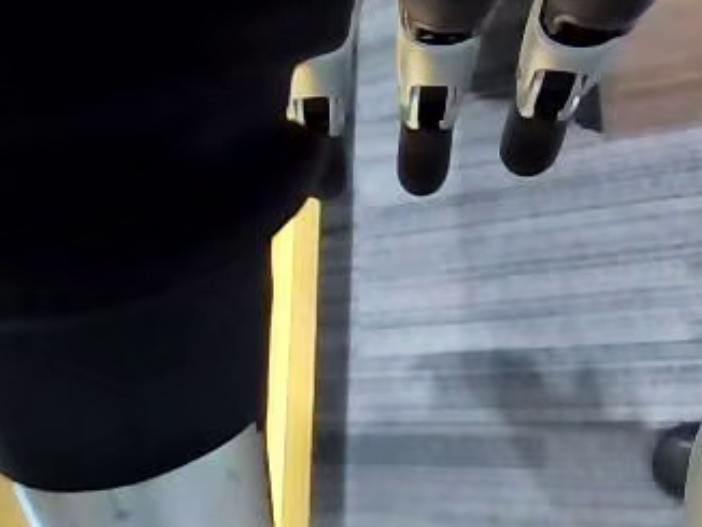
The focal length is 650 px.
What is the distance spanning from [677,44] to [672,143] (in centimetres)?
15.5

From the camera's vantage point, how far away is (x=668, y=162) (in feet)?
2.035

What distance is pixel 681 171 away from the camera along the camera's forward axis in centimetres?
61.4

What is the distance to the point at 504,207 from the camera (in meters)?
0.662

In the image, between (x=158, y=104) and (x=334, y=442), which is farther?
(x=334, y=442)

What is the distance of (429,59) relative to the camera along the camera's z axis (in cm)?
14.3

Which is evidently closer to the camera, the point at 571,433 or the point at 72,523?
the point at 72,523

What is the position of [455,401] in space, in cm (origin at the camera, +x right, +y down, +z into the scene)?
(10.1, 13.2, 62.3)

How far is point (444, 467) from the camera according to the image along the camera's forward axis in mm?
608

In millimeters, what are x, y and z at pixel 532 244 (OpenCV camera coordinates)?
(174, -18, 642)

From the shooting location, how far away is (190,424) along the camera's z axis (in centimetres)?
5.9

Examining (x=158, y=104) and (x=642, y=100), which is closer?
(x=158, y=104)

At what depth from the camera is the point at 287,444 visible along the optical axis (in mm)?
480

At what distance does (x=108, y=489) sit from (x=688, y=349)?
598mm

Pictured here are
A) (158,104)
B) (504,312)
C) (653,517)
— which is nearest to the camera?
(158,104)

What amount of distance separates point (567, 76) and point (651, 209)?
1.698 feet

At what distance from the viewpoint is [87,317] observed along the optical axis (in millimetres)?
50

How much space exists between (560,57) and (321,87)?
53 millimetres

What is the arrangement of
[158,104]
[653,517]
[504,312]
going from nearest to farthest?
1. [158,104]
2. [653,517]
3. [504,312]

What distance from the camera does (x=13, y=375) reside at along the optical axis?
0.052 m

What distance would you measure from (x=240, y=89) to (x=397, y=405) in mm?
612

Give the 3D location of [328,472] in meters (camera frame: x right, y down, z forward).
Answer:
(-0.022, 0.211, 0.646)

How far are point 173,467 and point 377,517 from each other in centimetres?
60.2
